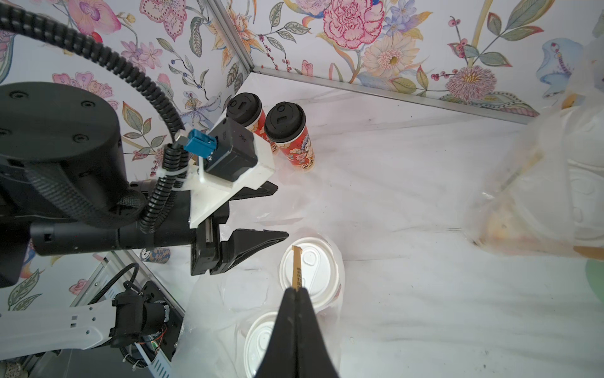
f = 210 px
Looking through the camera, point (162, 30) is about 607 mm away.
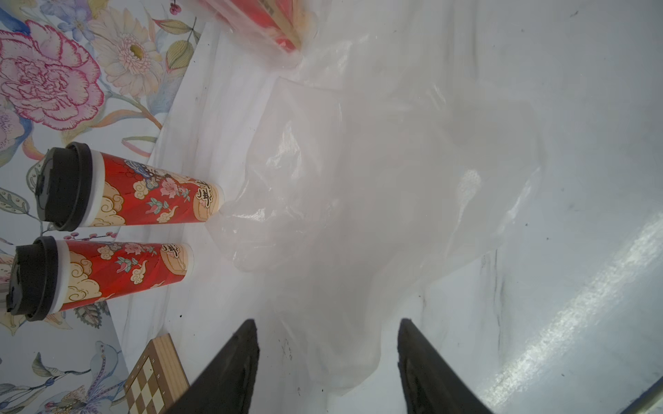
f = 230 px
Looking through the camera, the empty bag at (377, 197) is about 250 mm away.
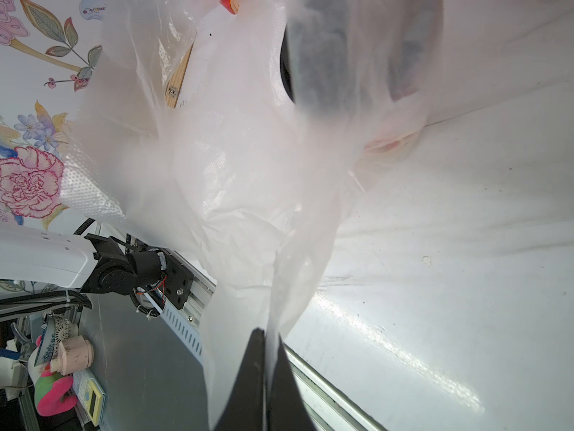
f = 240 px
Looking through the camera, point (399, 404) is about 276 mm away.
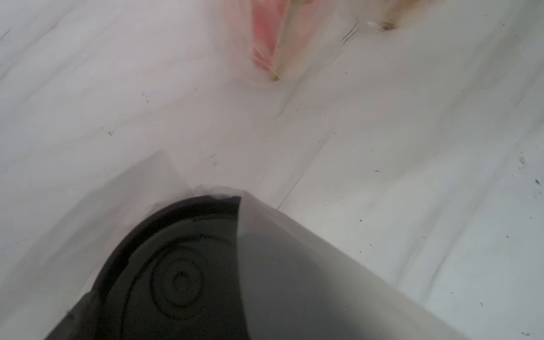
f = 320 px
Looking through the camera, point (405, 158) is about 306 mm away.
